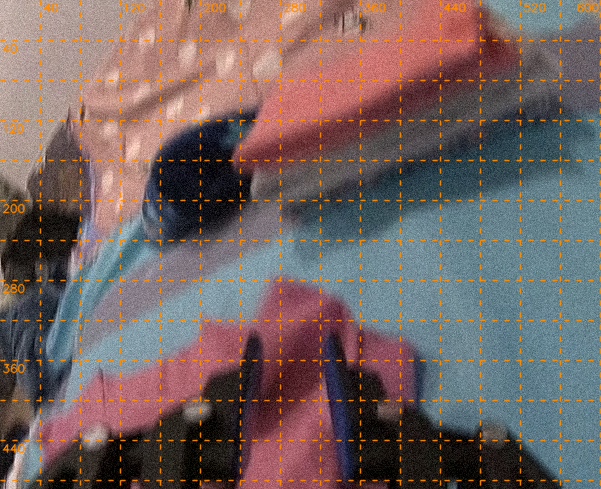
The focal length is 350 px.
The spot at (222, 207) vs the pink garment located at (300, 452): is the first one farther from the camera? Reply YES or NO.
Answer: YES
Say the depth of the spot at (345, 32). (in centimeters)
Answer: Estimated at 59.7 centimetres.
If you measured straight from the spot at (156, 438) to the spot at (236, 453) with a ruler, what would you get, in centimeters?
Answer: Around 1.9 centimetres.
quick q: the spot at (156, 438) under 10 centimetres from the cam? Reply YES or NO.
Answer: YES
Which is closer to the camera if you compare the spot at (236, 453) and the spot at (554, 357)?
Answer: It looks like the spot at (236, 453) is nearer.
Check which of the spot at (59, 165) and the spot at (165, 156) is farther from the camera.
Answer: The spot at (59, 165) is further.
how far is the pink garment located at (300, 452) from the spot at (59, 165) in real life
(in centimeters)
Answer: Around 146.9 centimetres.
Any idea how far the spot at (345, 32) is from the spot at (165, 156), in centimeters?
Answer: Looks like 49.3 centimetres.
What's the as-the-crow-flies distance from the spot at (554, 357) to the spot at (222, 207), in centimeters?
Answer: roughly 30.3 centimetres
